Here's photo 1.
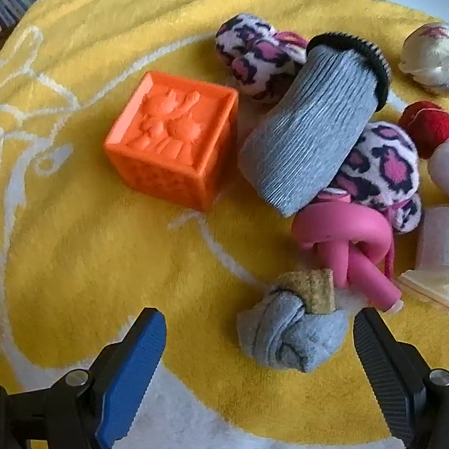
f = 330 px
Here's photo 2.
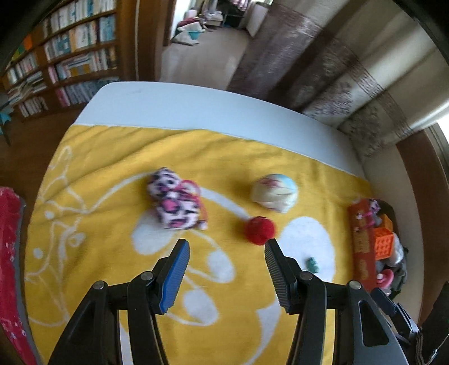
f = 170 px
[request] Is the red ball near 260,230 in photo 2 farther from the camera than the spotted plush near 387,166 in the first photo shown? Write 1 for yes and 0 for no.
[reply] 1
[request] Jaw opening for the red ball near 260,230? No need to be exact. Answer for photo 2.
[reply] 4 cm
